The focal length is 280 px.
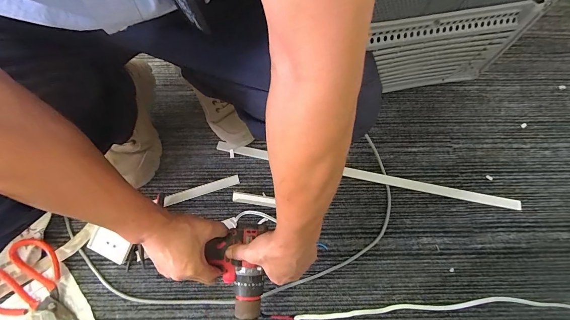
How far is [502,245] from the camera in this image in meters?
0.591

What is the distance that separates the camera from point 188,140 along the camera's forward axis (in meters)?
0.664

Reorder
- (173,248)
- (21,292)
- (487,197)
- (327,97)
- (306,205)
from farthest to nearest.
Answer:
(487,197) → (21,292) → (173,248) → (306,205) → (327,97)

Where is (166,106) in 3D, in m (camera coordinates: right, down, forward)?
(-0.290, -0.130, 0.689)

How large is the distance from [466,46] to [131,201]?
2.086 ft

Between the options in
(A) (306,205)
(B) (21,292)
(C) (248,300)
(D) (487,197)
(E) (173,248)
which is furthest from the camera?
(D) (487,197)

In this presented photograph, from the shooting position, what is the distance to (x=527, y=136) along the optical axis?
684 mm

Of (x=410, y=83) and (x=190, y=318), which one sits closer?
(x=190, y=318)

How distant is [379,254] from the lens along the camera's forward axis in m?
0.573

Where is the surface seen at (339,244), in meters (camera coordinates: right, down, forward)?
(0.113, 0.174, 0.582)

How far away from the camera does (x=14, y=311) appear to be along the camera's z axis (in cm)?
52.6

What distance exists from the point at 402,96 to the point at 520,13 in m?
0.258

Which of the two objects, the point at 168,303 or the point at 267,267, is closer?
the point at 267,267

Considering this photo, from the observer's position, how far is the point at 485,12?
49.1cm

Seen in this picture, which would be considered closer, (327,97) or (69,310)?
(327,97)

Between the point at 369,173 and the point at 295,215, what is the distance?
37.4cm

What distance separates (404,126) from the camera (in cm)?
67.9

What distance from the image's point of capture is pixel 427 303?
1.780 feet

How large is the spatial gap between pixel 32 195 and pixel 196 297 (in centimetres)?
36.9

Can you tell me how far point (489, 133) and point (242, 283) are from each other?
662 mm

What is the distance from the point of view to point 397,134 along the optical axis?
26.46 inches

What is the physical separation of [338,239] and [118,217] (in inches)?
16.19

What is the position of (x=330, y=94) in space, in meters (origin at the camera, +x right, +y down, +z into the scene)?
(0.031, -0.044, 0.189)
